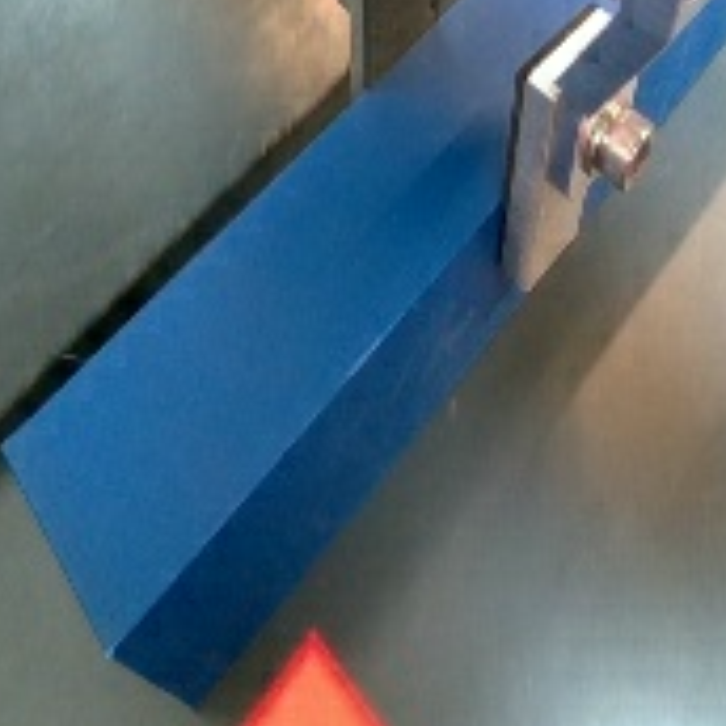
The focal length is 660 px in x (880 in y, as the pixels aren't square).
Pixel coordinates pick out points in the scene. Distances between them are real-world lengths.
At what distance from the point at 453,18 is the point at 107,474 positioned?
0.118 meters

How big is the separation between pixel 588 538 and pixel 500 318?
0.042 m

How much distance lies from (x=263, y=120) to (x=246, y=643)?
0.101 m

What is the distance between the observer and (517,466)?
143 millimetres

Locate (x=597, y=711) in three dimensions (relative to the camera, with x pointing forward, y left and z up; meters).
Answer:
(0.122, -0.044, -0.048)

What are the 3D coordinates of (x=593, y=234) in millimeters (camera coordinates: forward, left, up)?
(164, -59, 25)

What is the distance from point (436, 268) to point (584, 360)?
4.0cm

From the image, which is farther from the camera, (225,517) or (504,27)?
(504,27)

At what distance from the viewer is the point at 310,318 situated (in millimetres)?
139

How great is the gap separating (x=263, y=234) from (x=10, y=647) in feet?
0.270

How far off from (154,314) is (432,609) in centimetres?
7.4

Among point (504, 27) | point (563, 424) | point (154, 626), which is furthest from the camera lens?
point (504, 27)

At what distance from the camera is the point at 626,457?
14.0cm

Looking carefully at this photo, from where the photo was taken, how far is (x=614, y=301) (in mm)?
155

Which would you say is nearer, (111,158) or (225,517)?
(225,517)

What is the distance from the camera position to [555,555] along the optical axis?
0.441 feet

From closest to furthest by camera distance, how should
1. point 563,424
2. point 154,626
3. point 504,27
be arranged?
point 154,626
point 563,424
point 504,27

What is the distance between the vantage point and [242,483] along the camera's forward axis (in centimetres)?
12.7

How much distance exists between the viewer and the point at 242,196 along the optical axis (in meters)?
0.182

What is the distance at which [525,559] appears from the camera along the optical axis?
5.32 inches

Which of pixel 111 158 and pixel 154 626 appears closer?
pixel 154 626

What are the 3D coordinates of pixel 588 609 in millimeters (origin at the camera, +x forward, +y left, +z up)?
(129, -45, -37)

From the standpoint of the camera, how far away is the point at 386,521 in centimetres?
14.3
